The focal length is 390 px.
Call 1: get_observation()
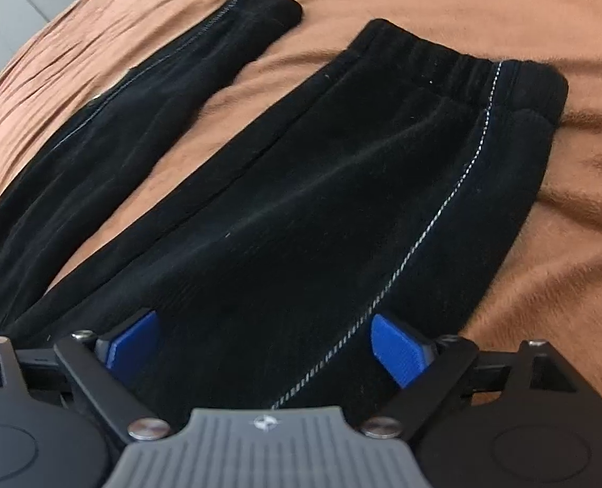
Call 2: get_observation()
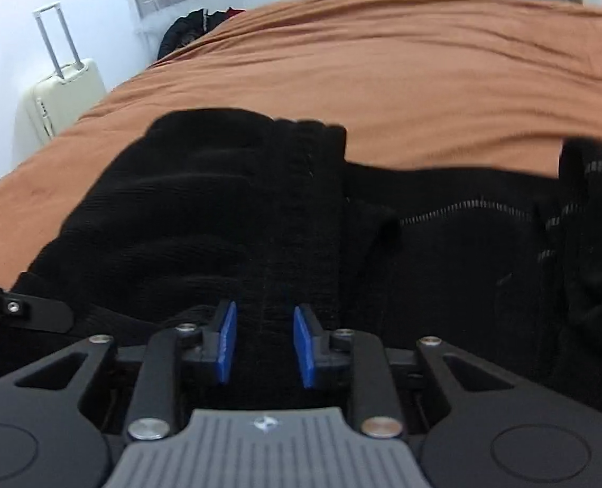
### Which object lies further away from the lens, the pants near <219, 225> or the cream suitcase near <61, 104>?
The cream suitcase

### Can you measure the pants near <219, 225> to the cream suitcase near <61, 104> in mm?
About 1556mm

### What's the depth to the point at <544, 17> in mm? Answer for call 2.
About 673mm

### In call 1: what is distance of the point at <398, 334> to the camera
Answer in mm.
About 105mm

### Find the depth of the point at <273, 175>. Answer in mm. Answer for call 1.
About 182mm

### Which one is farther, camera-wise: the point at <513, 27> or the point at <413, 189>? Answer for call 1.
The point at <513, 27>

